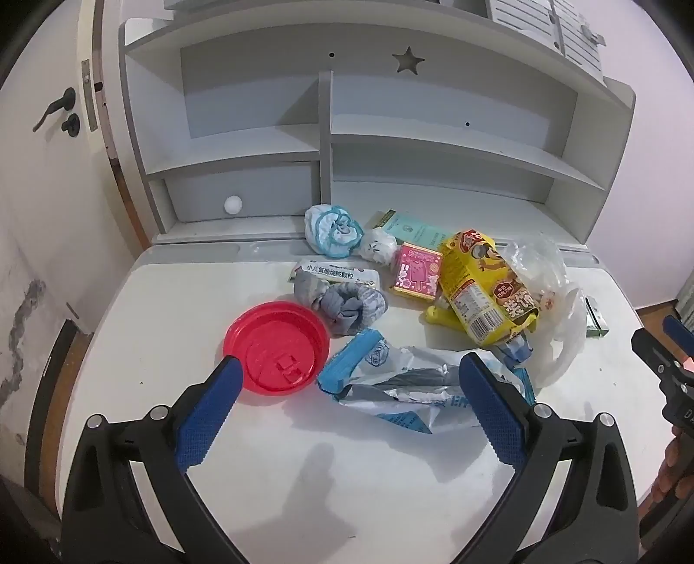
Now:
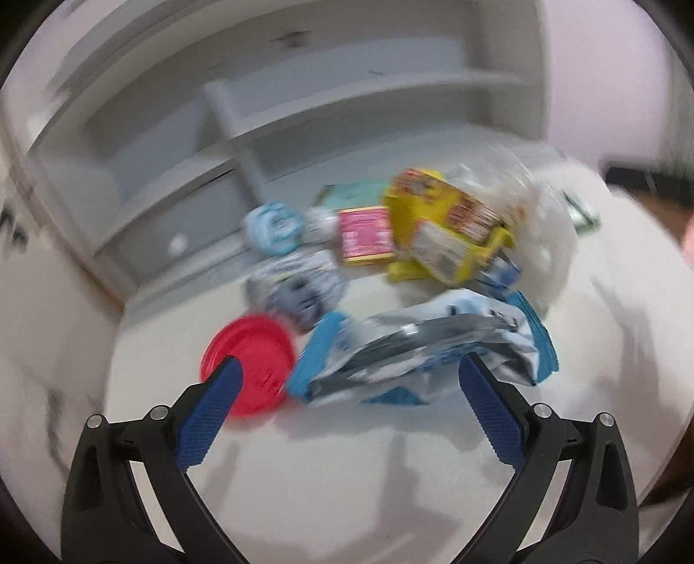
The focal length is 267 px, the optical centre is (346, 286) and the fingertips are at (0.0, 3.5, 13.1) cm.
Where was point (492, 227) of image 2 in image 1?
[529, 311]
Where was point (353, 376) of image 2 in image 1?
[386, 392]
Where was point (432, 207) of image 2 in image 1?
[484, 273]
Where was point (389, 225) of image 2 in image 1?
[437, 271]
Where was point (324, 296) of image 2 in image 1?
[369, 313]
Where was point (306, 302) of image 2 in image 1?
[350, 312]
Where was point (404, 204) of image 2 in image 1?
[460, 260]
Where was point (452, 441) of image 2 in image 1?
[432, 470]
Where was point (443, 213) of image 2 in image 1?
[491, 283]
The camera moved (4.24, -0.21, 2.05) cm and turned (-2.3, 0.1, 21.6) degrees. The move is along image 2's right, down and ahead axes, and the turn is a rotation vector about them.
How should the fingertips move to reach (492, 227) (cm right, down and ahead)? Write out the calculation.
Match in image 1: (529, 311)
Lens distortion: too large to triangulate
Depth by eye: about 16.9 cm
Right of the camera: about 10.5 cm
Down from the camera: about -4.3 cm
From the fingertips = (right, down, depth) - fingertips = (10.5, -4.3, 16.9) - (0.0, 3.5, 13.1) = (10.5, -7.8, 3.8) cm
Would closing now pinch that exact spot? no
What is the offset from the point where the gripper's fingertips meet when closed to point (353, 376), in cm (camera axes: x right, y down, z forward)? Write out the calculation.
Match in image 1: (386, 392)
Lens distortion: small
With the camera's turn undone = (386, 392) rotated by (2.3, -0.1, -21.6) degrees = (419, 358)
Shift in x = 419 - 353 = 66 px
Pixels from centre = 419 - 346 = 73 px
Depth = (focal length * move right - pixels from centre * move ahead) / shift = (267 * 4.24 - 73 * 2.05) / 66 = (1132.08 - 149.65) / 66 = 982.43 / 66 = 14.9 cm
Right of the camera: about 0.4 cm
Down from the camera: about 5.2 cm
From the fingertips = (right, down, depth) - fingertips = (0.4, 5.2, 14.9) - (0.0, 3.5, 13.1) = (0.4, 1.7, 1.8) cm
Would closing now pinch that exact spot? no
